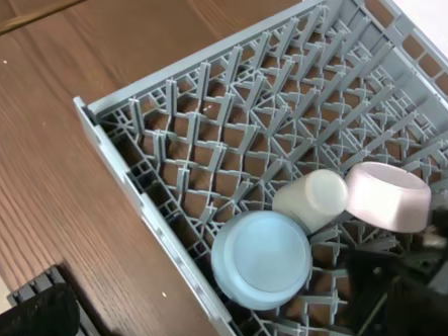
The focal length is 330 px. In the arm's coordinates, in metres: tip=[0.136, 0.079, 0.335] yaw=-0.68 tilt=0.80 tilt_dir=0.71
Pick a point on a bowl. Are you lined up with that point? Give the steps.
Bowl: pixel (390, 195)
Where the gripper would land if lowered vertically: (177, 294)
Error right in the image ~ 0.239 m
Error up in the image ~ 0.111 m
Image right, in the arm's axes = (cos(yaw), sin(yaw)) = (cos(-0.68), sin(-0.68)) = (0.778, -0.629)
Image up, in the arm's axes = (-sin(yaw), cos(yaw)) = (0.629, 0.778)
Move = error right * image right + error up * image up = 0.239 * (0.778, -0.629) + 0.111 * (0.629, 0.778) = (0.256, -0.064) m
New position = tip + move = (0.136, 0.079) + (0.256, -0.064) = (0.392, 0.015) m
Length of the move = sqrt(0.256**2 + (-0.064)**2) = 0.264 m
Lined up (within 0.02 m)? 0.264 >= 0.02, so no
